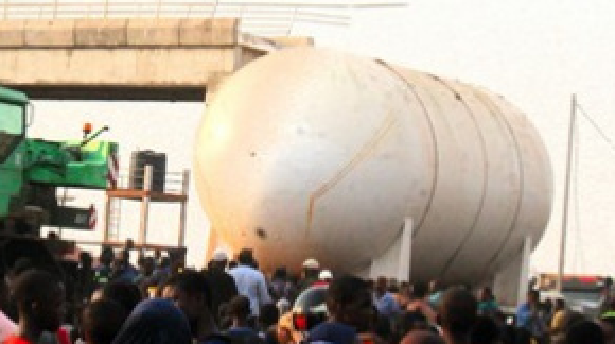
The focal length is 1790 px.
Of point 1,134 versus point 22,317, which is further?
point 1,134

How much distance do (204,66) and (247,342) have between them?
2295 centimetres

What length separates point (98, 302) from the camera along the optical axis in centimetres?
598

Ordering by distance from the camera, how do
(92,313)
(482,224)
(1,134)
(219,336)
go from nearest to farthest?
(92,313) → (219,336) → (1,134) → (482,224)

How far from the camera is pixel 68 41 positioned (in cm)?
3268

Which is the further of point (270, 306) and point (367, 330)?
point (270, 306)

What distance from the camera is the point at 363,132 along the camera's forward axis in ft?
82.9

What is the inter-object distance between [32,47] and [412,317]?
78.1 feet

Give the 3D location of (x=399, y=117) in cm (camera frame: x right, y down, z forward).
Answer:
(134, -79, 2604)

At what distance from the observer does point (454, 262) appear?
2947cm

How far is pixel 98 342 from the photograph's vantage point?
586 cm

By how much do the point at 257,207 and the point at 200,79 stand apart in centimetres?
641

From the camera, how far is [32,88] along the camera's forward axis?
110 ft

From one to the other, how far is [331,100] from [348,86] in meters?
0.50

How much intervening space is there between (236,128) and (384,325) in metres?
14.5

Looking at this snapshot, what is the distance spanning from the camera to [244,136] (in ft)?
82.3

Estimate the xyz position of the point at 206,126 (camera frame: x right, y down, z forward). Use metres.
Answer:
(-1.45, -0.66, 25.75)

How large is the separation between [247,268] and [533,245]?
54.4 feet

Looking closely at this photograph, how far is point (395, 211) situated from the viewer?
2599 centimetres

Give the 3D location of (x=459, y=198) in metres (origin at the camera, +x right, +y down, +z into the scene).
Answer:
(2.35, 0.41, 27.99)

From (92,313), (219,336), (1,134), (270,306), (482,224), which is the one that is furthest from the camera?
(482,224)

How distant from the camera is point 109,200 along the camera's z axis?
36409 millimetres

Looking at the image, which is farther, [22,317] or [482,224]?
[482,224]
